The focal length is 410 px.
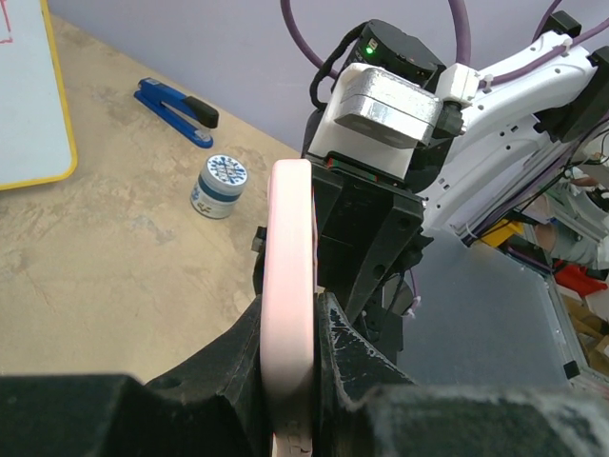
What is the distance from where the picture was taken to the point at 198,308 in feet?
1.624

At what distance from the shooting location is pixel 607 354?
7.999ft

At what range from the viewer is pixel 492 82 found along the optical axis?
378 mm

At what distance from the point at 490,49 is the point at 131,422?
30.95 inches

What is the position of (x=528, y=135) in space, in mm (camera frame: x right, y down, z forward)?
(262, -108, 466)

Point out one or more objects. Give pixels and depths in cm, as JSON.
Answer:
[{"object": "case", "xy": [290, 276], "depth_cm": 9.9}]

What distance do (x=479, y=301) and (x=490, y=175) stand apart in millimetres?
362

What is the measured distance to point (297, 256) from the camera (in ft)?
0.335

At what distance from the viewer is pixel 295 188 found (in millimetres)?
118

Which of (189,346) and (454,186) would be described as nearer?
(189,346)

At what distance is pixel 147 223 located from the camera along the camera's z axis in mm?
540

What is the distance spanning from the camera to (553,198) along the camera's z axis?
1.310m

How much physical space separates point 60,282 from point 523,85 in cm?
50.7

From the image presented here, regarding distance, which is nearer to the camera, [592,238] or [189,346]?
[189,346]

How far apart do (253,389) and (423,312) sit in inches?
25.43

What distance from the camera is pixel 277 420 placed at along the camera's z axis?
3.80 inches

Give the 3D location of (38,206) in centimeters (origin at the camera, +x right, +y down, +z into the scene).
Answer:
(-30.7, -2.6, 48.2)

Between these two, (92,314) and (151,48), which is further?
(151,48)
